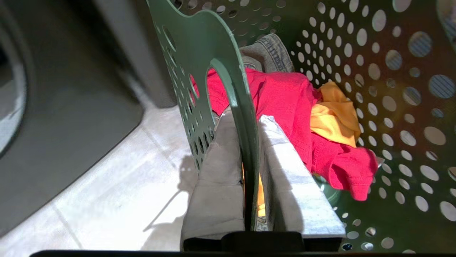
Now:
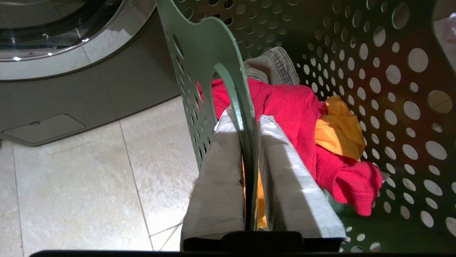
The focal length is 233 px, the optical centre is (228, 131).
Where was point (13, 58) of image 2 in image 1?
out of view
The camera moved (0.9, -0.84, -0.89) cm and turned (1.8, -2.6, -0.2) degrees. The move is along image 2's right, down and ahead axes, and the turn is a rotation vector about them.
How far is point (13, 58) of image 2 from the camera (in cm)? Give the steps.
Match in image 1: out of view, so can't triangulate
Depth ≈ 30.8 cm
